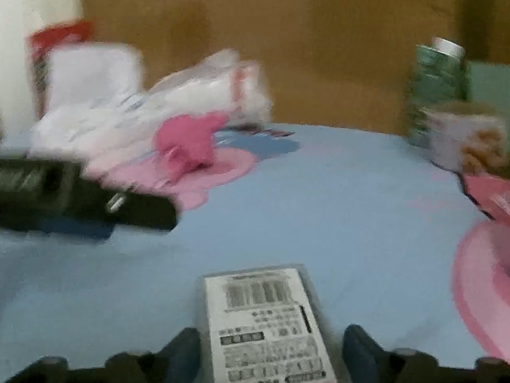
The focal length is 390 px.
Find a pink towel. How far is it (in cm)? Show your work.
Location: (186, 148)
Endpoints: (184, 114), (205, 167)
Size in the image = sqrt((205 - 184)**2 + (167 - 114)**2) = 57 px
Actual size ~ 5.1 cm
Depth = focal length * actual size / size in the image = 390 * 5.1 / 57 = 34.9 cm
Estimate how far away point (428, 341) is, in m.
0.156
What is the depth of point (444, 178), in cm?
30.8
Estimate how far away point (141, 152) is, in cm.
40.0
